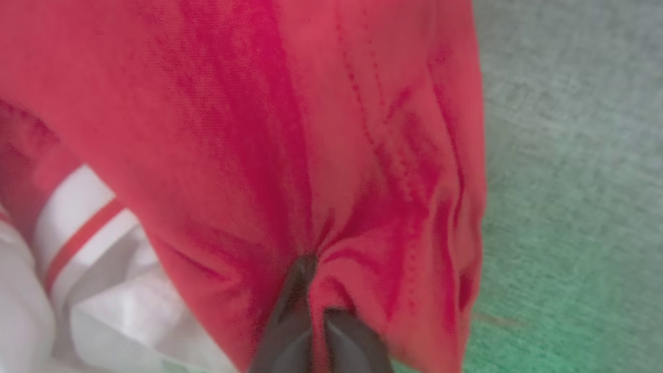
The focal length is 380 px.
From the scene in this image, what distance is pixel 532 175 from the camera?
91 millimetres

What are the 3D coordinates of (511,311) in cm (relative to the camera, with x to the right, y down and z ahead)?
(4.5, 3.2, 9.7)

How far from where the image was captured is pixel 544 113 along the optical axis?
8.7cm

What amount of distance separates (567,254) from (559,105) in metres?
0.035

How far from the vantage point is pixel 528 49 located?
0.086 meters

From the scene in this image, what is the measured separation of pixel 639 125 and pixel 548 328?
5.1 centimetres

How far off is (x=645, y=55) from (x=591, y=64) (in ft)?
0.036

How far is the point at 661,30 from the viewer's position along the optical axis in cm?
8.2

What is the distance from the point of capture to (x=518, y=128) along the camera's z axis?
90mm

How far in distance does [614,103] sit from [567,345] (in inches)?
2.30

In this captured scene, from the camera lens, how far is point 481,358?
3.87 inches

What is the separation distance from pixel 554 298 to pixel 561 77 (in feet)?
0.171

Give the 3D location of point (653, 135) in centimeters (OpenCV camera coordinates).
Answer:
(6.9, -1.1, 8.4)

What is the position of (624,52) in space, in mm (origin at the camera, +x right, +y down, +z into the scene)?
(62, -29, 83)

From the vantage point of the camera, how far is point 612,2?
0.272 ft

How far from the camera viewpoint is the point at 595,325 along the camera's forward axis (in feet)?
0.304

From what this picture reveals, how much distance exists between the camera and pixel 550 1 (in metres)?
0.085
